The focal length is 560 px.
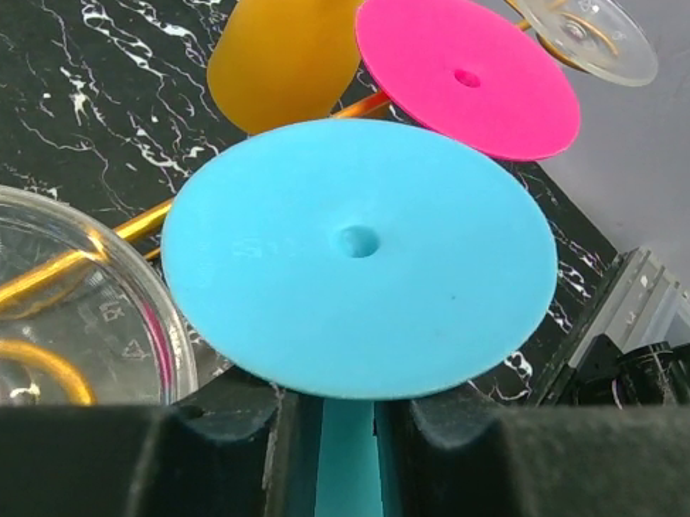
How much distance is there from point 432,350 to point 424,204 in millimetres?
35

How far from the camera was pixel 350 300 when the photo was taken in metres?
0.099

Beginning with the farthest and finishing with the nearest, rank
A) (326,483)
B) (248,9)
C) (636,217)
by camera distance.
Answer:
1. (636,217)
2. (248,9)
3. (326,483)

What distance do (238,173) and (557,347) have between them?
1.871 ft

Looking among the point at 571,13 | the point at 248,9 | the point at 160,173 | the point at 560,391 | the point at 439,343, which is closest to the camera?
the point at 439,343

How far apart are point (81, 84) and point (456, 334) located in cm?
50.7

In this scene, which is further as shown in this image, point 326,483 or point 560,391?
point 560,391

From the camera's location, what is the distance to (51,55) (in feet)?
1.630

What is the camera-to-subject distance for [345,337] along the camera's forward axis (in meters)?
0.094

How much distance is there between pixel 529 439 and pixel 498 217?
8.4 centimetres

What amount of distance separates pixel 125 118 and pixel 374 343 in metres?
0.478

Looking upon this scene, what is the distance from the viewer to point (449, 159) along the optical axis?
0.124m

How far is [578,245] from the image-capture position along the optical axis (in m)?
0.707

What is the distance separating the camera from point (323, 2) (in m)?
0.271

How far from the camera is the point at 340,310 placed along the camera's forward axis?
97 mm

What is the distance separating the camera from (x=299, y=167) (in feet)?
0.395

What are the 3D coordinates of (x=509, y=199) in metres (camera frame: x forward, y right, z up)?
(0.116, 0.035, 0.013)

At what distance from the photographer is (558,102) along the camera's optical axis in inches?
6.83

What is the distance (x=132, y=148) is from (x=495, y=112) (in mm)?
408

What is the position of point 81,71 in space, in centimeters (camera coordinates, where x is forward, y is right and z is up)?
(50.3, -24.1, 17.1)

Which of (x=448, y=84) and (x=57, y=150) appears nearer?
(x=448, y=84)

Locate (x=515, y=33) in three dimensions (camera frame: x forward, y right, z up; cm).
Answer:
(18.6, 5.8, 7.7)

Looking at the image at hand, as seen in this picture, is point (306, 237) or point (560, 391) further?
point (560, 391)
